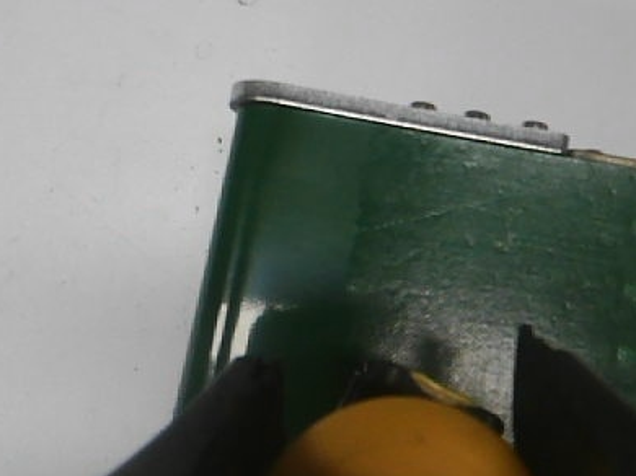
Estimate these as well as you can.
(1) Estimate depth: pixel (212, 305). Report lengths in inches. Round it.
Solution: Approximately 7 in.
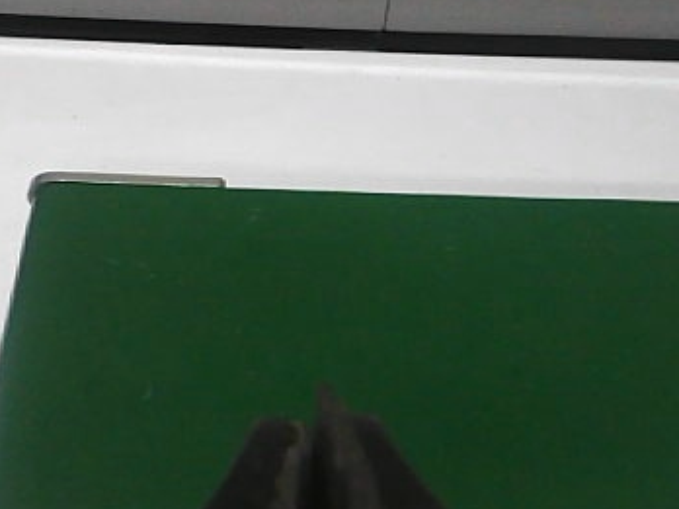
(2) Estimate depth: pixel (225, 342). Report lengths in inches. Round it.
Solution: Approximately 14 in.
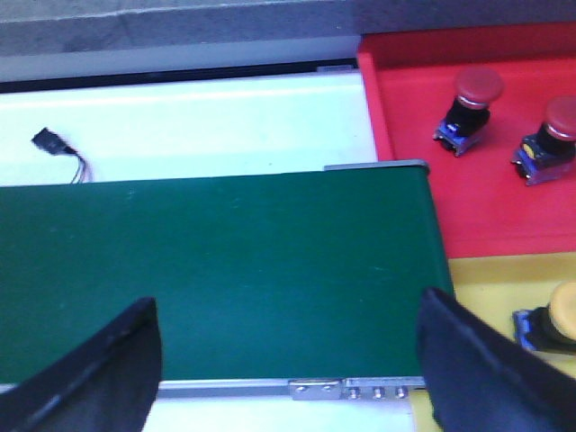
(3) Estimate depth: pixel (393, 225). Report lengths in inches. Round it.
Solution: Approximately 12 in.
